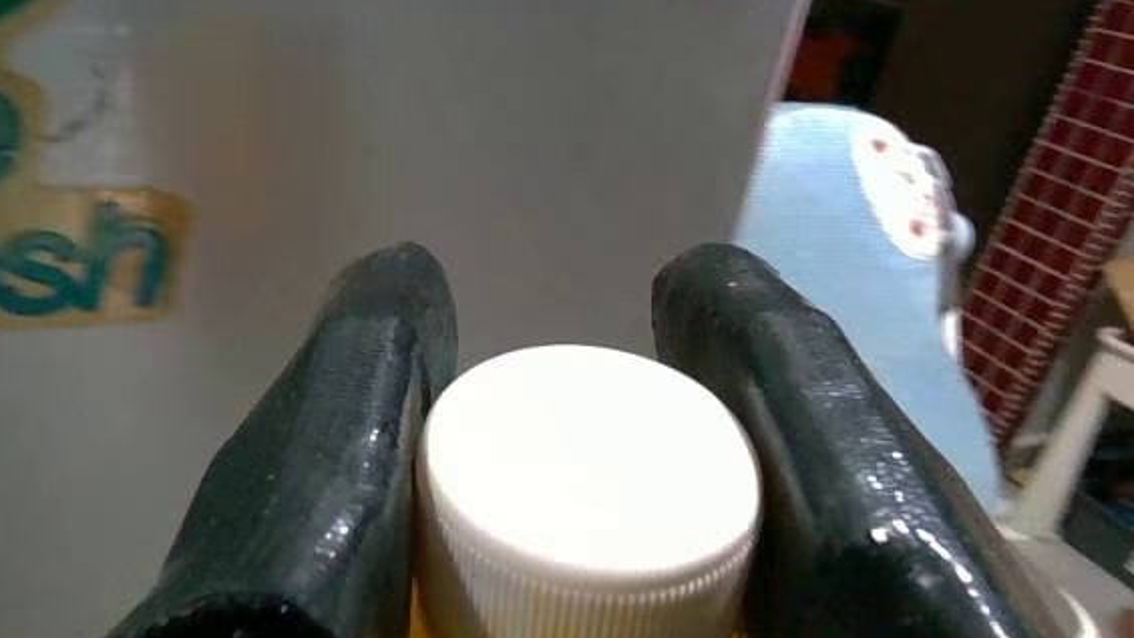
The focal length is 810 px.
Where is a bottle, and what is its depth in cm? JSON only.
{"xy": [580, 530], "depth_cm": 6.0}
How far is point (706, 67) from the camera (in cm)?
31.9
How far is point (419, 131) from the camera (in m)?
0.27
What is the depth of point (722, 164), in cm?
34.6
